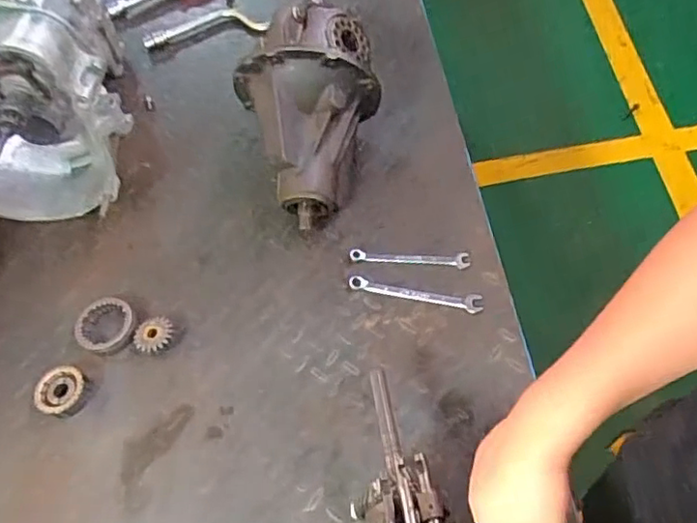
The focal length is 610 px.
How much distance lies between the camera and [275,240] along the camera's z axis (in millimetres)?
830

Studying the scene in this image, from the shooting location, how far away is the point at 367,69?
0.804 meters

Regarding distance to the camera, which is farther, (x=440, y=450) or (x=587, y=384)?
(x=440, y=450)

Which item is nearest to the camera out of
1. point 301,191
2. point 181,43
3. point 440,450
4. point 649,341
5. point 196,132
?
point 649,341

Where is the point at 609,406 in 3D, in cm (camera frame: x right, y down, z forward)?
(18.2, 10.1, 40.7)

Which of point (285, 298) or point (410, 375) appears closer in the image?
point (410, 375)

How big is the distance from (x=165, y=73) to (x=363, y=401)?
0.672 m

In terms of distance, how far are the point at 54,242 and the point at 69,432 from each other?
11.01 inches

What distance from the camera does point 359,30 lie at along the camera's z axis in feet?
2.622

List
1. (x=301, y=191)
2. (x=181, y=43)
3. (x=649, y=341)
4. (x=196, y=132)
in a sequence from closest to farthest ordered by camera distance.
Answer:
(x=649, y=341) → (x=301, y=191) → (x=196, y=132) → (x=181, y=43)

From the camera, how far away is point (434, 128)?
0.889 metres

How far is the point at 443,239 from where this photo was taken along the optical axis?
2.673 ft

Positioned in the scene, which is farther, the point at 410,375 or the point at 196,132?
the point at 196,132

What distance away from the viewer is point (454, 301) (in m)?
0.748

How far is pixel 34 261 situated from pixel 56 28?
317 millimetres

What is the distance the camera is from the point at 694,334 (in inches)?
14.87

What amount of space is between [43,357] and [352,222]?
1.377 feet

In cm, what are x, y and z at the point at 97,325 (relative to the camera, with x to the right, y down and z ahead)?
(-31.6, 8.1, 80.9)

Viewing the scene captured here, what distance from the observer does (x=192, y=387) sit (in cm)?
76.0

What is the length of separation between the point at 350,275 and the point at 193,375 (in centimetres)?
22.8

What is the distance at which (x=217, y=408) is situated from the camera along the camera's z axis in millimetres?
742

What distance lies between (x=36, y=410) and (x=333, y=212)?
431mm

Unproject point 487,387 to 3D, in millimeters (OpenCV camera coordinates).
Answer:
(164, 147, 697)
